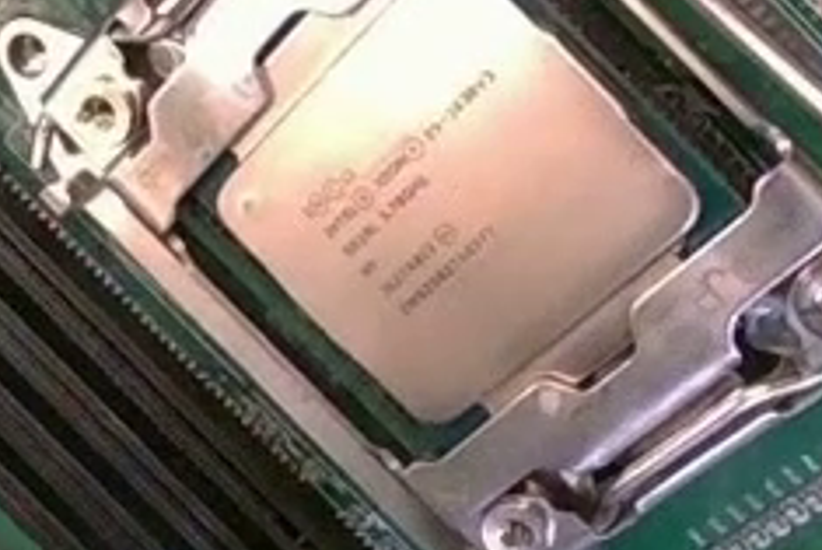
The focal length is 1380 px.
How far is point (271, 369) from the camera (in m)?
0.17
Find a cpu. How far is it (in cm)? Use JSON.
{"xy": [459, 218], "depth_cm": 15.1}
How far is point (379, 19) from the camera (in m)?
0.15
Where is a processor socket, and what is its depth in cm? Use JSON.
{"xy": [547, 176], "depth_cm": 14.6}
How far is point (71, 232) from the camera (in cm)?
18.1
